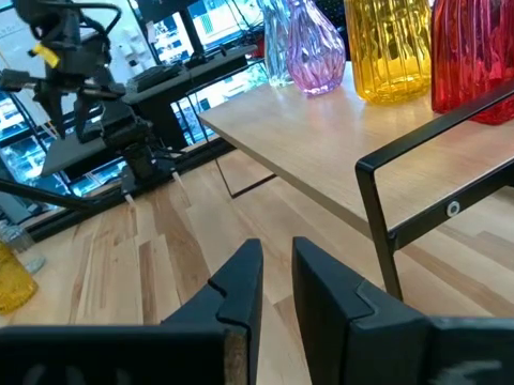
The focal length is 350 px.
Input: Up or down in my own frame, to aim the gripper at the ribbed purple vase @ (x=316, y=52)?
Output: Shift up.
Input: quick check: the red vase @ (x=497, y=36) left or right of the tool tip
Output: For the red vase @ (x=497, y=36), it's right.
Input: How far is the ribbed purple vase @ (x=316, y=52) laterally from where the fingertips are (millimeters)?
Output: Close to 63 mm right.
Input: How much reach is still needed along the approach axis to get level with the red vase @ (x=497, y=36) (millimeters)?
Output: Still 110 mm.
